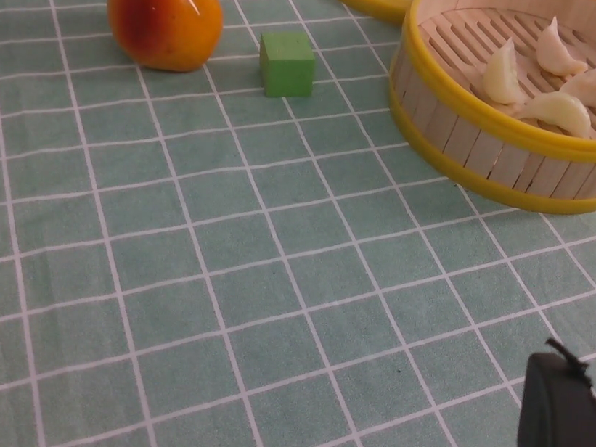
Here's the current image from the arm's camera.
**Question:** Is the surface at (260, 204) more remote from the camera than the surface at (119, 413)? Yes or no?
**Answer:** yes

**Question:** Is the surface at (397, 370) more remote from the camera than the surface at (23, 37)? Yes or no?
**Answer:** no

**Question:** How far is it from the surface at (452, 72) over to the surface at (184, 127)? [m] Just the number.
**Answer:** 0.206

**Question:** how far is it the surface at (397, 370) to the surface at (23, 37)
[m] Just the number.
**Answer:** 0.358

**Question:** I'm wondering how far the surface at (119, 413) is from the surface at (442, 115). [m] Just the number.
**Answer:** 0.275

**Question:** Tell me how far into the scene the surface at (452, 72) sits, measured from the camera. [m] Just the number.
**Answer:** 0.499

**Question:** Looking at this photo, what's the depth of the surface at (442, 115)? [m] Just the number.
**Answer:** 0.443

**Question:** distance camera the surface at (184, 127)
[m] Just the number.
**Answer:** 0.461

